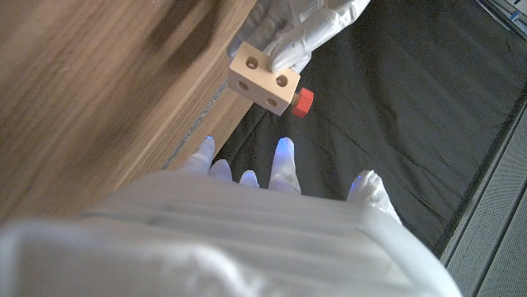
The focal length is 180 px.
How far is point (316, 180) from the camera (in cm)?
63.6
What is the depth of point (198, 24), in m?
0.228
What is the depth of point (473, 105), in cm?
68.4
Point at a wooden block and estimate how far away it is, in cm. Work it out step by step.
Pixel: (268, 87)
Endpoints: (232, 62), (292, 97)
Span in pixels = √((292 − 232)² + (97 − 62)²) = 69 px
Physical span ≈ 6.1 cm
Distance = focal length × physical span / span in pixels = 180 × 6.1 / 69 = 15.9 cm
